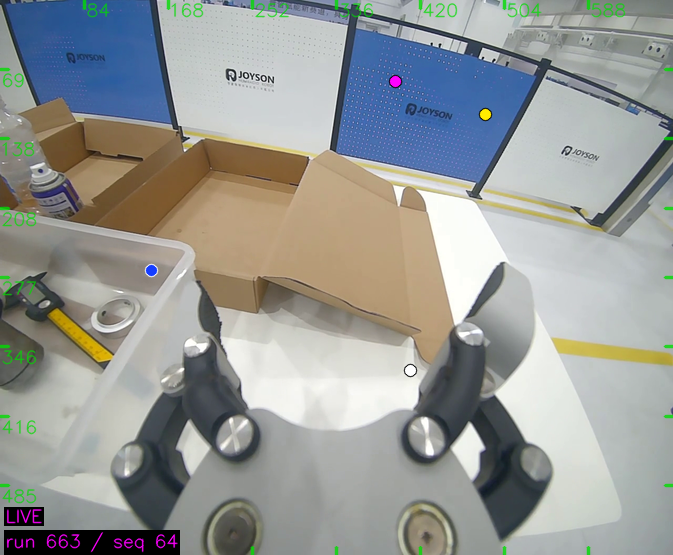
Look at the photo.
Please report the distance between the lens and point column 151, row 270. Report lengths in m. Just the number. 0.27
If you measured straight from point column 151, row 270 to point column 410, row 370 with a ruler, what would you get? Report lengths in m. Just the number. 0.31
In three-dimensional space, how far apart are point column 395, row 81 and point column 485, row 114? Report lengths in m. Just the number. 0.79
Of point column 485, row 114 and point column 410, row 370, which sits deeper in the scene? point column 485, row 114
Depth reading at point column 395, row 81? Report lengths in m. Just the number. 1.94
